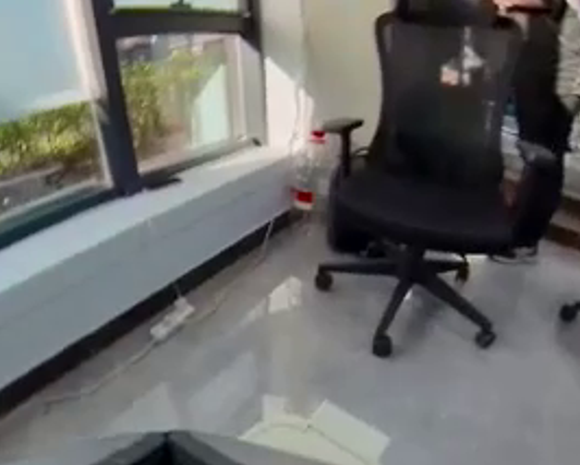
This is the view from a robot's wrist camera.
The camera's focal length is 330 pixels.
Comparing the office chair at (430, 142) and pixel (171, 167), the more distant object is pixel (171, 167).
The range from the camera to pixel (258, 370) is 0.93 m.
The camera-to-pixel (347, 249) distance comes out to 1.55 m.
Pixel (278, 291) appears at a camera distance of 1.28 m.
